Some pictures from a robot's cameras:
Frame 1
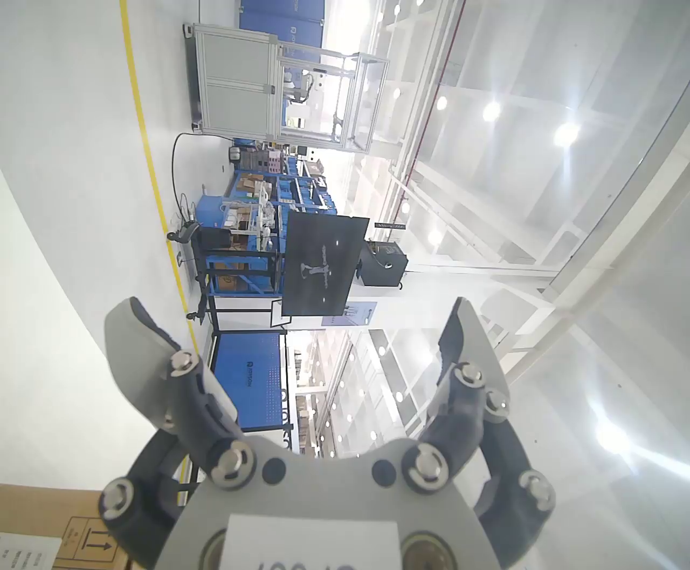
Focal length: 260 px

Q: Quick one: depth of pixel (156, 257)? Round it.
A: 2.0 meters
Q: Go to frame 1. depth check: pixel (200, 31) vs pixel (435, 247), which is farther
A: pixel (435, 247)
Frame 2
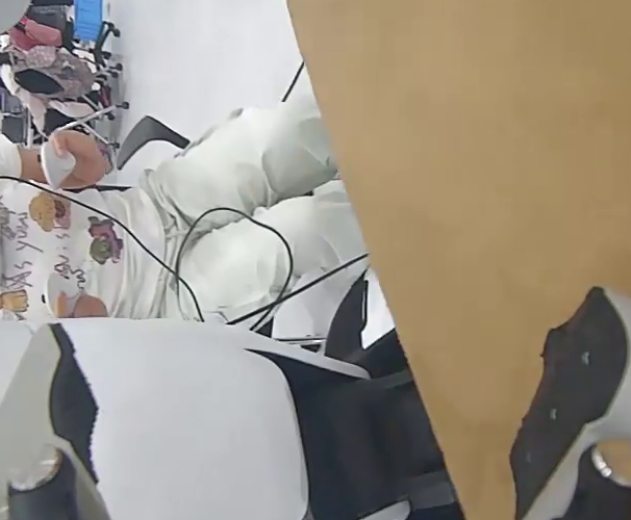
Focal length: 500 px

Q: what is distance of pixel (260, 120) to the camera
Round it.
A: 0.8 meters
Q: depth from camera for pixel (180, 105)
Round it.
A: 2.8 meters
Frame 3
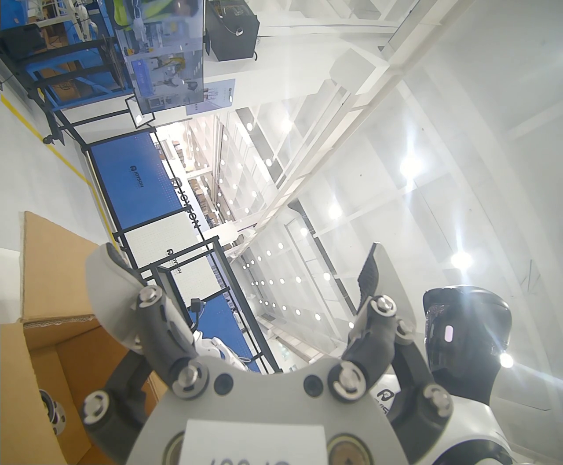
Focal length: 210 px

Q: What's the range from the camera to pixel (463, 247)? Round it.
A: 4.0 meters
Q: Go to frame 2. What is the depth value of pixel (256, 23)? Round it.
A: 2.0 meters
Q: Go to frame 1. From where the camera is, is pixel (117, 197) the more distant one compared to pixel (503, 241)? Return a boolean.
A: false
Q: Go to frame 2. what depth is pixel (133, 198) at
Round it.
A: 1.0 meters
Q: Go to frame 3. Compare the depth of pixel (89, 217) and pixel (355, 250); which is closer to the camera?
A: pixel (89, 217)
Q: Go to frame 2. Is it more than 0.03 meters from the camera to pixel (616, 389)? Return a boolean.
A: true
